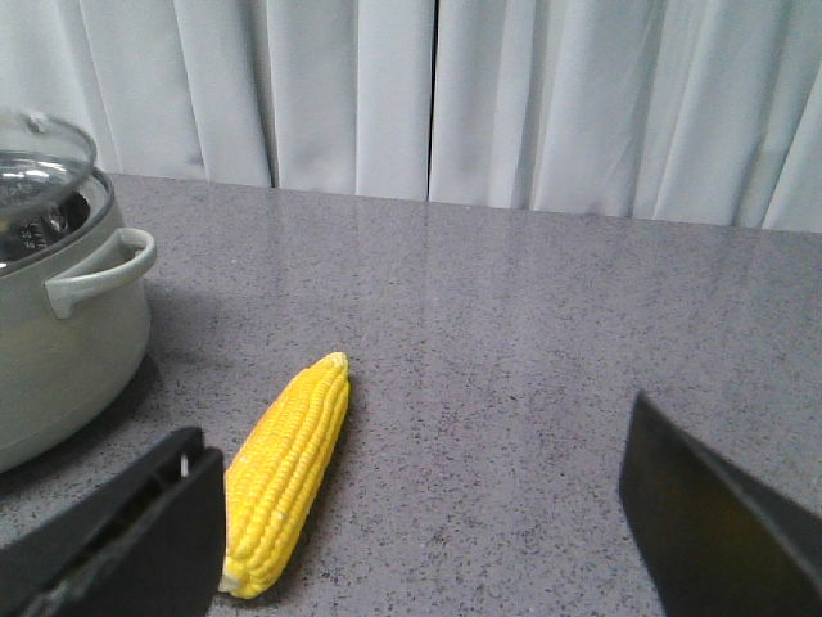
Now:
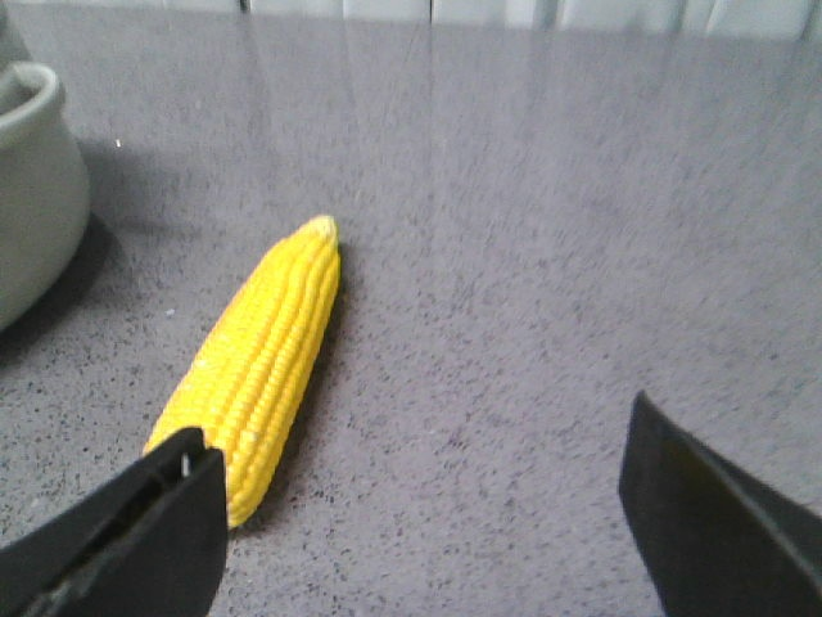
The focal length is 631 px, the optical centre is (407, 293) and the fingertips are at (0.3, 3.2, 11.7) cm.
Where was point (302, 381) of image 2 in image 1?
[318, 479]
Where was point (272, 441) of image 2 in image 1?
[294, 523]
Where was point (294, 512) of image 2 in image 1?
[305, 588]
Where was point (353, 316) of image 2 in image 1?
[357, 435]
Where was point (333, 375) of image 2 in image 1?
[339, 482]
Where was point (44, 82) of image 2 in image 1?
[145, 243]
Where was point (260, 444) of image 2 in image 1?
[285, 523]
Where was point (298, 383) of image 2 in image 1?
[315, 480]
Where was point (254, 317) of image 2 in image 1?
[283, 425]
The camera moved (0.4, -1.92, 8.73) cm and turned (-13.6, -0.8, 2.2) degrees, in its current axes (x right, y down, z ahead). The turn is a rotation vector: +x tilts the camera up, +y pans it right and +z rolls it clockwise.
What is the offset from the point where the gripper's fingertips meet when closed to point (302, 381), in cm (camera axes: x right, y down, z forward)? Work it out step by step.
In image 1: (318, 479)
Lens distortion: small
Without the rotation = (318, 479) rotated by (13.6, 0.8, -2.2) degrees = (334, 327)
Shift in y = 327 − 381 = -54 px
Pixels from centre = 327 − 293 = 34 px
Depth = (focal length × move down − pixels from centre × move ahead) / shift = (631 × (-1.92) − 34 × 8.73) / (-54) = (-1211.52 − 296.82) / (-54) = -1508.34 / (-54) = 27.9 cm
Right of the camera = (x − centre x) × depth / focal length = (302 − 407) × 27.9 / 631 = -4.6 cm
Down from the camera = (y − centre y) × depth / focal length = (381 − 293) × 27.9 / 631 = 3.9 cm
From the fingertips = (right, down, depth) − fingertips = (-4.6, 3.9, 27.9) − (0.3, 3.2, 11.7) = (-4.9, 0.7, 16.2) cm
Between the fingers? no
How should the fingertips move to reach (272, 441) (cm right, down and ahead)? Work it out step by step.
In image 1: (294, 523)
Lens distortion: small
Without the rotation = (294, 523) rotated by (13.6, 0.8, -2.2) degrees = (315, 367)
Shift in y = 367 − 441 = -74 px
Pixels from centre = 367 − 293 = 74 px
Depth = (focal length × move down − pixels from centre × move ahead) / shift = (631 × (-1.92) − 74 × 8.73) / (-74) = (-1211.52 − 646.02) / (-74) = -1857.54 / (-74) = 25.1 cm
Right of the camera = (x − centre x) × depth / focal length = (272 − 407) × 25.1 / 631 = -5.4 cm
Down from the camera = (y − centre y) × depth / focal length = (441 − 293) × 25.1 / 631 = 5.9 cm
From the fingertips = (right, down, depth) − fingertips = (-5.4, 5.9, 25.1) − (0.3, 3.2, 11.7) = (-5.7, 2.7, 13.4) cm
Between the fingers? no
